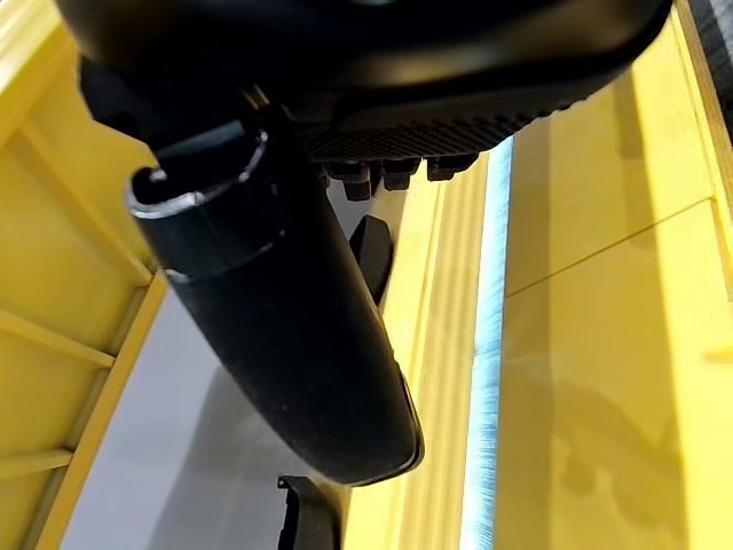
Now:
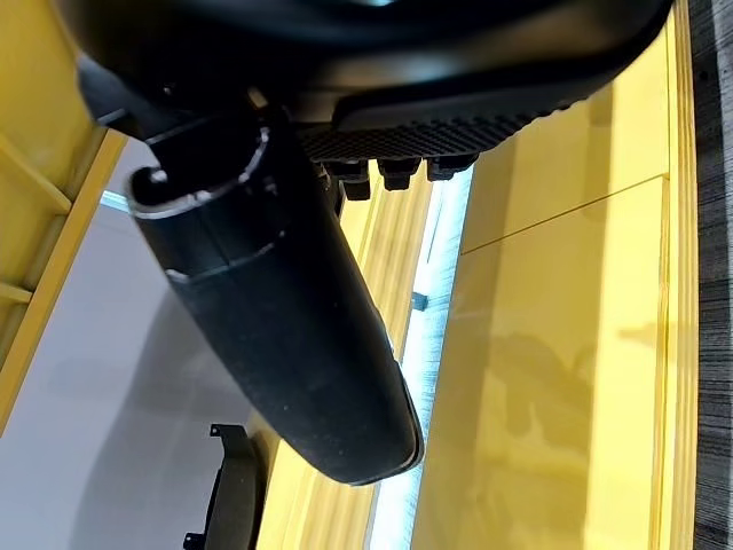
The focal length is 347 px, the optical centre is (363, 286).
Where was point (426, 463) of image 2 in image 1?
[497, 527]
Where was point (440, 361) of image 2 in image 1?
[497, 412]
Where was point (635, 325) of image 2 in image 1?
[712, 351]
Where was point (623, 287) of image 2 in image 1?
[691, 312]
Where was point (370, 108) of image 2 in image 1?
on the gripper
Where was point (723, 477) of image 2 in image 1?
out of view
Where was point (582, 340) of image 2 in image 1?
[656, 373]
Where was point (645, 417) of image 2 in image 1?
out of view
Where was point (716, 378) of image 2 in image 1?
out of view
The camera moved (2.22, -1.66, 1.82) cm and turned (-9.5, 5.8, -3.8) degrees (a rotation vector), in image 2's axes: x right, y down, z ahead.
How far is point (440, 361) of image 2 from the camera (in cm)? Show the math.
In image 1: (497, 412)
Lens distortion: small
With the camera's turn undone = (497, 412) rotated by (9.5, -5.8, 3.8) degrees = (447, 354)
Disparity in x = 447 - 440 = 7 px, too small to triangulate
Estimated depth ≈ 75.9 cm
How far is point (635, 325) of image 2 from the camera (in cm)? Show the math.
In image 1: (712, 351)
Lens distortion: small
With the camera's turn undone = (712, 351) rotated by (9.5, -5.8, 3.8) degrees = (639, 309)
Disparity in y = 309 - 325 = -16 px
Pixels from centre = 309 - 286 = 23 px
Depth = (focal length × move down - pixels from centre × move ahead) / disparity = (347 × (-1.66) - 23 × 1.82) / (-16) = (-576.02 - 41.86) / (-16) = -617.88 / (-16) = 38.6 cm
